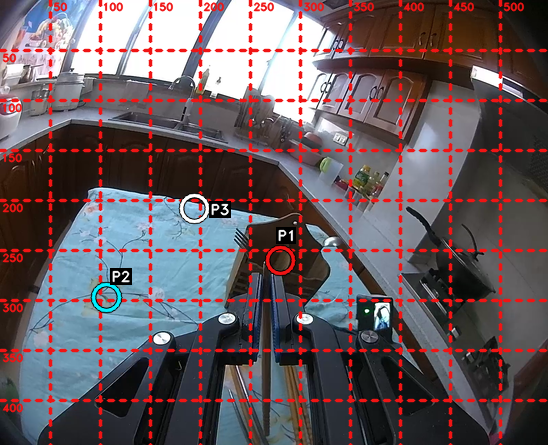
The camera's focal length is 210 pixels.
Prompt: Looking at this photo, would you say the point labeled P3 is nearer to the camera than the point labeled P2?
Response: No

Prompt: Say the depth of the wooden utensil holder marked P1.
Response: Roughly 347 mm

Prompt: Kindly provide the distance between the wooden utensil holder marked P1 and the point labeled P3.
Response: Roughly 337 mm

